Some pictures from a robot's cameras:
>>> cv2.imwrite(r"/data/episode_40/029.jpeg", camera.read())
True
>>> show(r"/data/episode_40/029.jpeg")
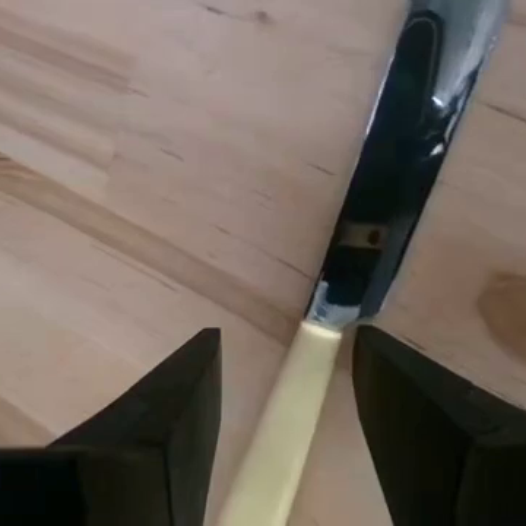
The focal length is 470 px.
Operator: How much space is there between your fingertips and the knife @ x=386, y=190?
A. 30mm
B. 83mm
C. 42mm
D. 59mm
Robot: C
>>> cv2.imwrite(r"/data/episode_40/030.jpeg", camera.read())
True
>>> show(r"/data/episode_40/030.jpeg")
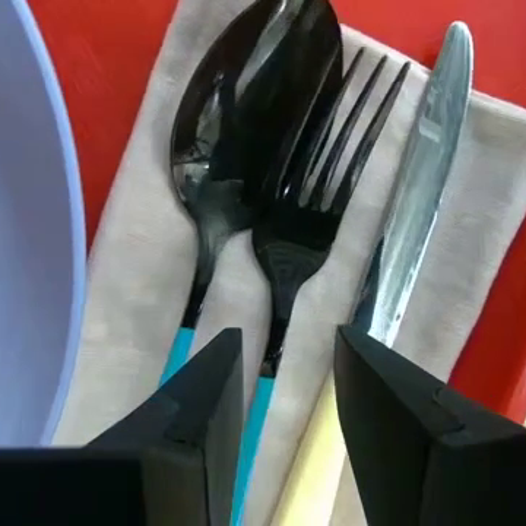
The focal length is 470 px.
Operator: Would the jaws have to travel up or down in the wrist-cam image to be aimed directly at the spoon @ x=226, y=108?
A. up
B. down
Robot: A
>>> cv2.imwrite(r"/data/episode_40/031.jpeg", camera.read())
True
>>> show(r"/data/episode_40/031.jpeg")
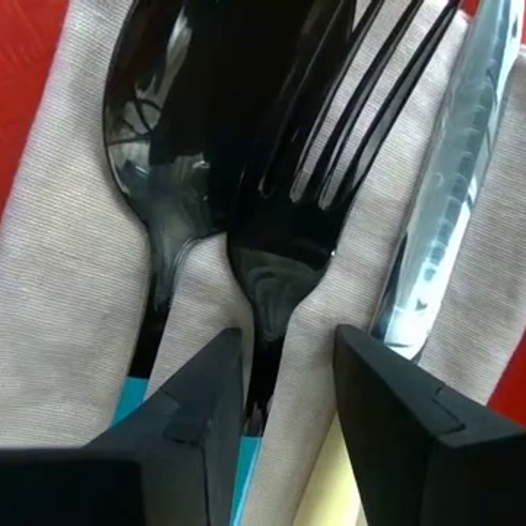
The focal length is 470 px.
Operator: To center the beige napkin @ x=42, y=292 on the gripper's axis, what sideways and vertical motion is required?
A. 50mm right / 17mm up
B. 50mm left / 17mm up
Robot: B
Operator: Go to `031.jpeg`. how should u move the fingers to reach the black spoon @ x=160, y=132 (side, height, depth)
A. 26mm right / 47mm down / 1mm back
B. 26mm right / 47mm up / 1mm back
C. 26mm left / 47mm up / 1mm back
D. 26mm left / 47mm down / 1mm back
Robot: C
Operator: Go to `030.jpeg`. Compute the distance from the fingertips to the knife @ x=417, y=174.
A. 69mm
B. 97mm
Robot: A
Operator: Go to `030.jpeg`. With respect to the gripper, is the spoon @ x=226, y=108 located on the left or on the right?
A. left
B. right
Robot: A
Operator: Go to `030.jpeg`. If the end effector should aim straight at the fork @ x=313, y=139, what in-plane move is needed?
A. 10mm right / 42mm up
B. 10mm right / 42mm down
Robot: A
